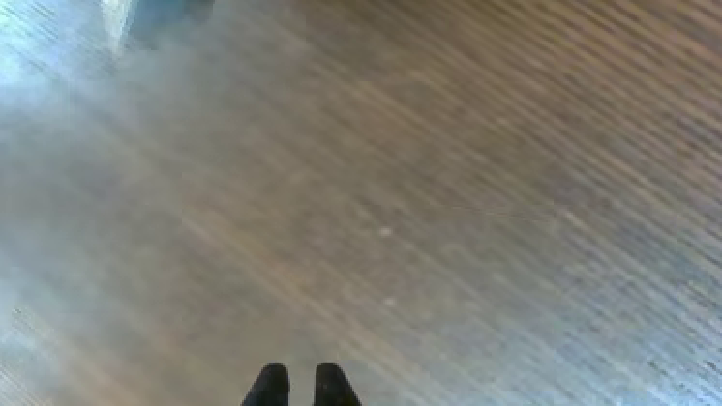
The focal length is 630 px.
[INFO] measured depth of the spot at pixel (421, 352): 158 mm
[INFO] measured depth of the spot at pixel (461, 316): 153 mm
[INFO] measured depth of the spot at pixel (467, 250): 148 mm
